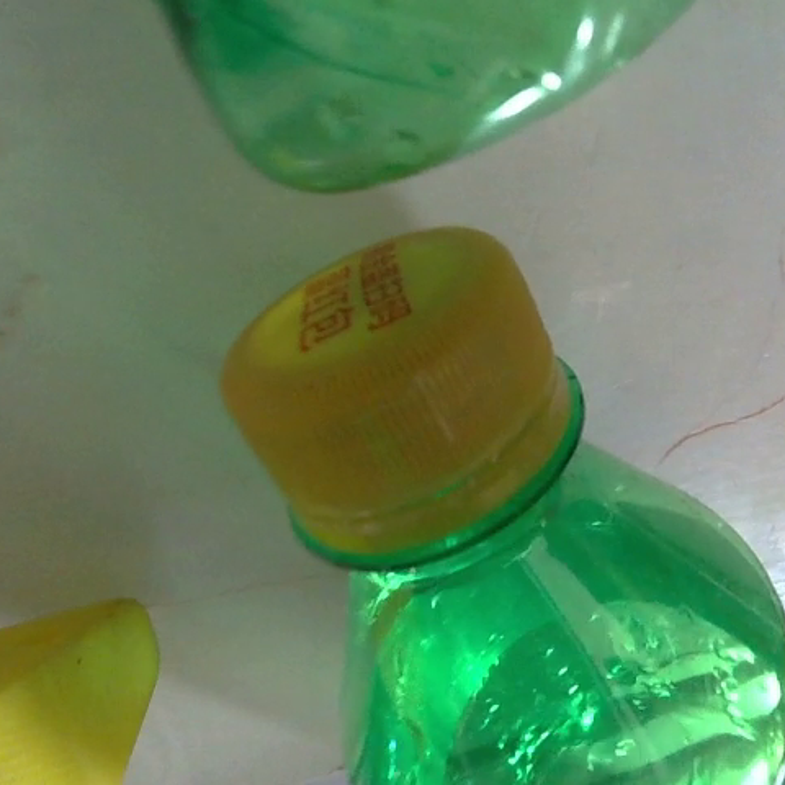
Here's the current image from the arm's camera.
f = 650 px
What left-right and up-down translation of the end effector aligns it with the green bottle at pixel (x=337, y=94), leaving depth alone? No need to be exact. 1 inch left; 3 inches up.
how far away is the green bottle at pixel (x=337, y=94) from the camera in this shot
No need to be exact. Roughly 3 inches.
